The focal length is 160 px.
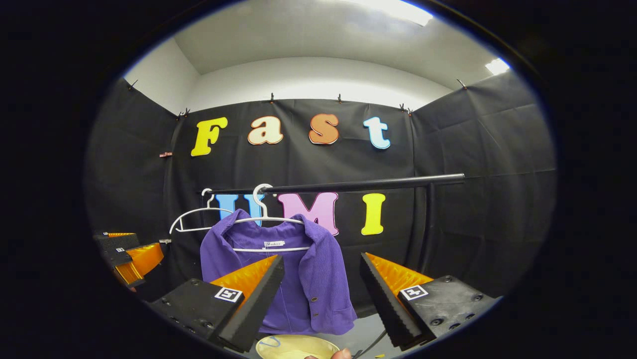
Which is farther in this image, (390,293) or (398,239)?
(398,239)

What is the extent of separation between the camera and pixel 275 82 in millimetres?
1058

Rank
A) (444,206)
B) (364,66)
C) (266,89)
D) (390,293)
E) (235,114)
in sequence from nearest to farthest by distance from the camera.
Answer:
(390,293), (444,206), (235,114), (266,89), (364,66)

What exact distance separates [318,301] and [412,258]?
2.995ft

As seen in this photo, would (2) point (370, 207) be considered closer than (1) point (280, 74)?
Yes

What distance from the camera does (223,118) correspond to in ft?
2.868

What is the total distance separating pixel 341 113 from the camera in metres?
1.018

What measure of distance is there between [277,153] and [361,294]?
4.154 ft

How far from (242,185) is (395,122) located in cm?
121.1

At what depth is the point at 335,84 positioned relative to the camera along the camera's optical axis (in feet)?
3.831

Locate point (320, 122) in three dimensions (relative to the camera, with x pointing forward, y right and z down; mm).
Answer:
(981, 7, -449)

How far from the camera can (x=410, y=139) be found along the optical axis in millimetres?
1075

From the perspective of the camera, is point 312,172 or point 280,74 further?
point 280,74

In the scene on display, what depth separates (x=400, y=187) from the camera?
0.760 feet

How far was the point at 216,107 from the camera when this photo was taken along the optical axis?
2.805 feet

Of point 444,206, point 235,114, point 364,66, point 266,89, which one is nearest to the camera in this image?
point 444,206

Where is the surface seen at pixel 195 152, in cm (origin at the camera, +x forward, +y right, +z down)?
(80.0, -81.4, -22.7)

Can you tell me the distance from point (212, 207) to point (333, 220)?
2.471 feet

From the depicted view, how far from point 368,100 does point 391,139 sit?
1.506 ft

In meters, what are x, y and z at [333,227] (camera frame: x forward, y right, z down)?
(0.898, 0.079, 0.289)

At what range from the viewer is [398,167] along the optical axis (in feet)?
3.358

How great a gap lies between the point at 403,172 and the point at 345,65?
1.379 meters

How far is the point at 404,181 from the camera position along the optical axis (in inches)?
8.91
